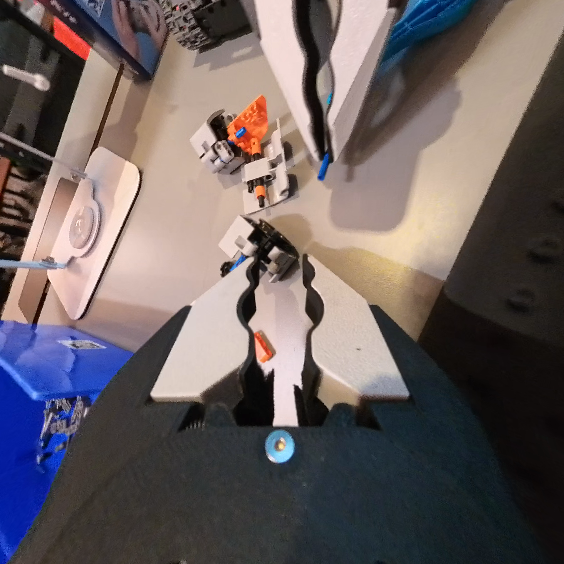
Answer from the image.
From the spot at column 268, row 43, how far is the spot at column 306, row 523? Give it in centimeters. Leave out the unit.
17.5
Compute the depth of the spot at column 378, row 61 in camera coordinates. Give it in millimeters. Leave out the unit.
109
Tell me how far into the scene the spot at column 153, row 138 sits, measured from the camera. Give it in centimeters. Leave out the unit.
29.5
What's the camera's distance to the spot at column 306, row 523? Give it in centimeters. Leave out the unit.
4.0
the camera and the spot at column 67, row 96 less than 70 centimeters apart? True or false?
False.
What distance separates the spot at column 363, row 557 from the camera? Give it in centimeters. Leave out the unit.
3.6
